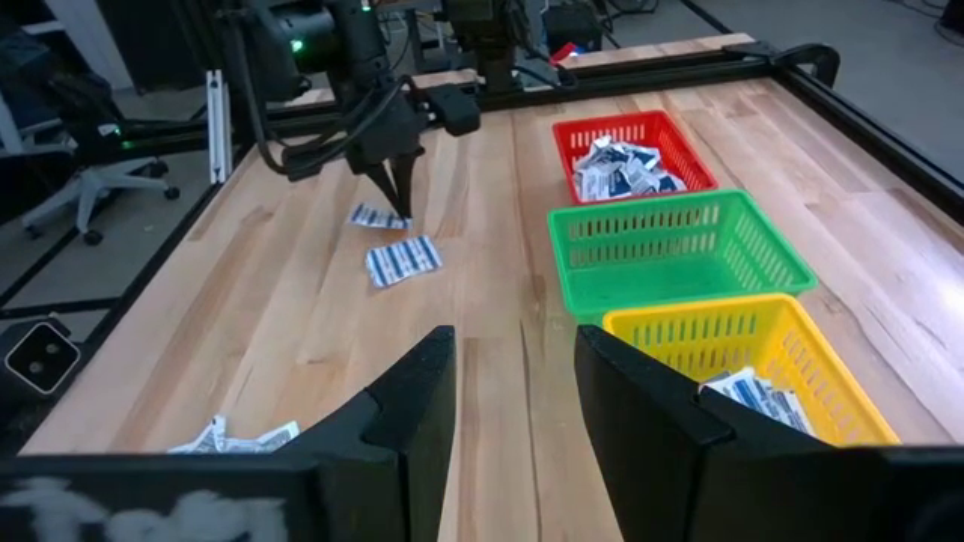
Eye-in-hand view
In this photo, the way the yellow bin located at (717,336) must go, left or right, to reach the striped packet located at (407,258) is left.
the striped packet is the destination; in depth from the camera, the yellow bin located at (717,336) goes farther
